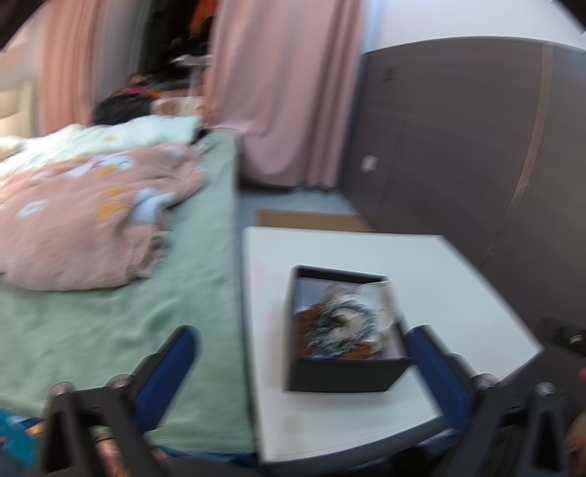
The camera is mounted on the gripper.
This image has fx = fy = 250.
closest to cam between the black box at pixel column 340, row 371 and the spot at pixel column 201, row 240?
black box at pixel column 340, row 371
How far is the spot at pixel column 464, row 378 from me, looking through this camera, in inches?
2.3
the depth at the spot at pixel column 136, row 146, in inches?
26.9
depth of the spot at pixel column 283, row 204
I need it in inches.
64.4
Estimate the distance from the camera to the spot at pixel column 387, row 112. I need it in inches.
49.2
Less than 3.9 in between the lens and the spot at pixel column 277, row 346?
nope
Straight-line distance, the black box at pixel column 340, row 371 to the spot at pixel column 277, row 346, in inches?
3.2
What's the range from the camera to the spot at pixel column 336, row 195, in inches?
76.0
